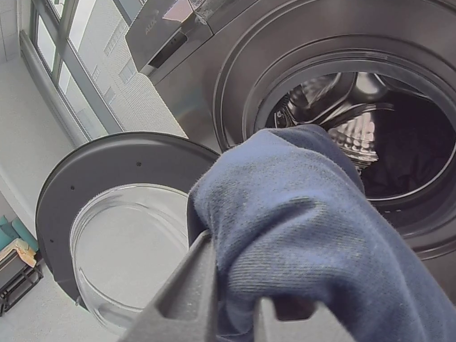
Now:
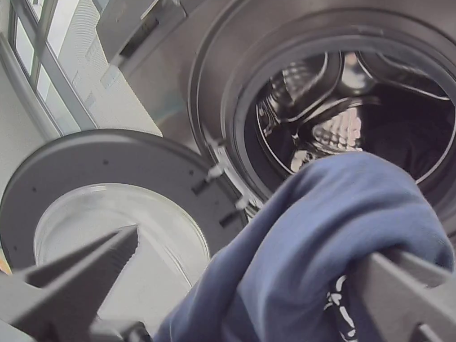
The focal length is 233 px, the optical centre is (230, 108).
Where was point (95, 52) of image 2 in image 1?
[114, 47]
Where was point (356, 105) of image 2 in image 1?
[370, 110]
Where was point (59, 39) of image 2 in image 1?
[78, 35]
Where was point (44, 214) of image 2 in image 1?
[81, 210]
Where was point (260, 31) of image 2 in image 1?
[279, 51]
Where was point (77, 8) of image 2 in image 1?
[96, 4]
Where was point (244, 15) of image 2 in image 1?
[265, 36]
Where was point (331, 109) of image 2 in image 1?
[346, 113]
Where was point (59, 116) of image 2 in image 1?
[79, 110]
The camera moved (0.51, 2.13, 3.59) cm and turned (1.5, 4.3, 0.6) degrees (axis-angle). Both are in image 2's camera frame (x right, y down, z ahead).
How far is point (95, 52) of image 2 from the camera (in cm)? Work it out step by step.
Same point in image 1: (114, 47)
Lens distortion: too large to triangulate
Estimated depth: about 172.5 cm
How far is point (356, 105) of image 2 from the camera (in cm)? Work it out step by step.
Same point in image 1: (370, 110)
Lens distortion: too large to triangulate
Estimated depth: about 50.2 cm
